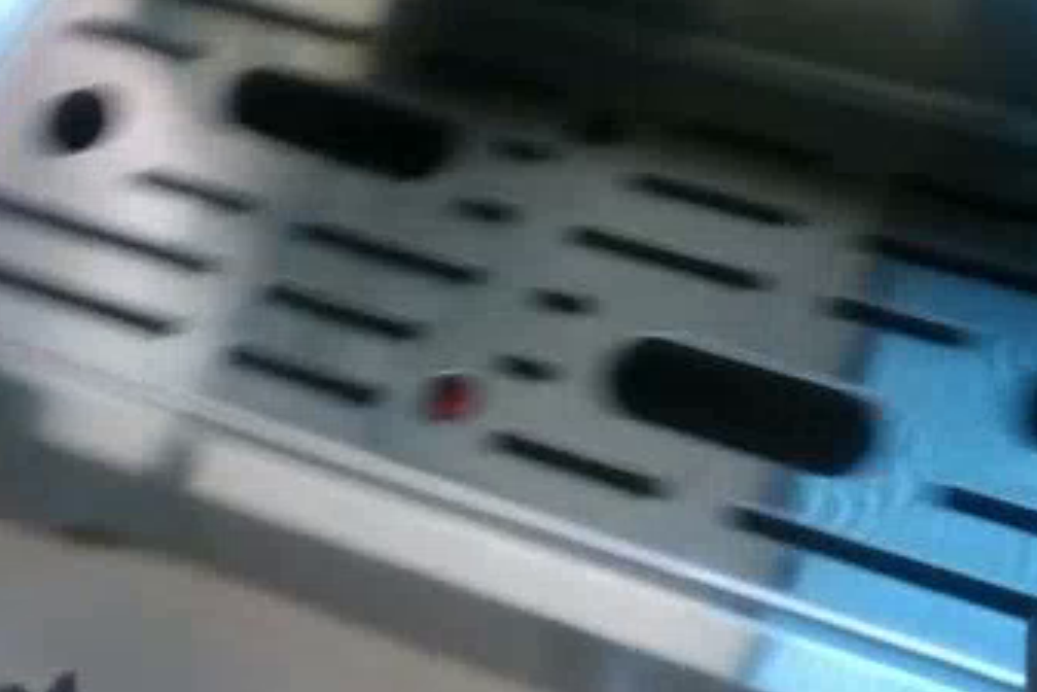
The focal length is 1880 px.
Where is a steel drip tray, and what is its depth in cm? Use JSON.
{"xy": [717, 430], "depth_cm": 36.2}
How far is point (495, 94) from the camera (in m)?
0.406
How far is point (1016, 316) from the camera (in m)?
0.358
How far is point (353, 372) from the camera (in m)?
0.377
